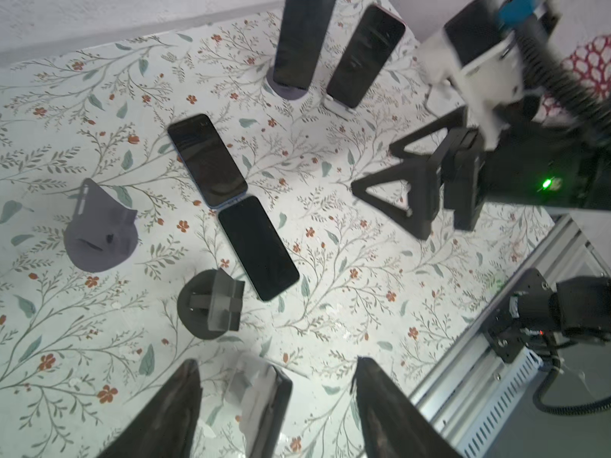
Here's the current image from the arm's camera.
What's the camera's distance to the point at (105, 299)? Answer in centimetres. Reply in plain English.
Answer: In this image, the depth of the point at (105, 299) is roughly 30.3 centimetres.
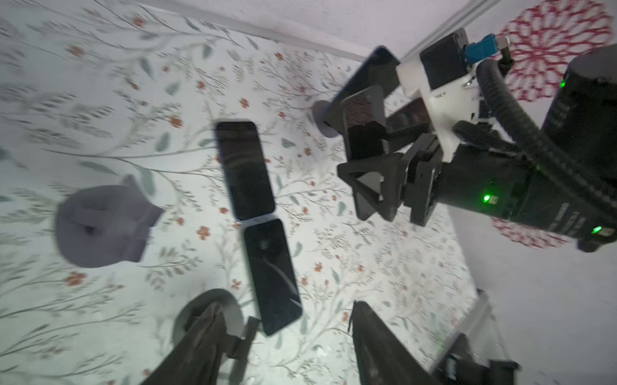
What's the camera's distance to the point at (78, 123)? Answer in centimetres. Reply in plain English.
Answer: In this image, the depth of the point at (78, 123) is roughly 22.6 centimetres.
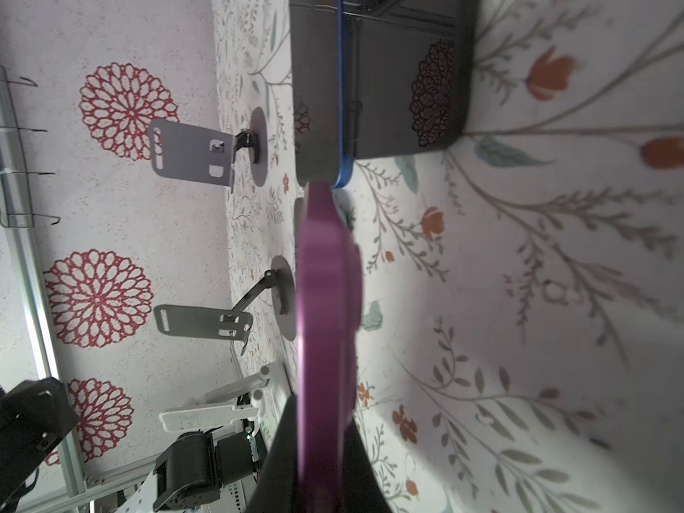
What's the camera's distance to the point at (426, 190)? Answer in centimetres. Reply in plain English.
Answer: In this image, the depth of the point at (426, 190) is roughly 11.8 centimetres.
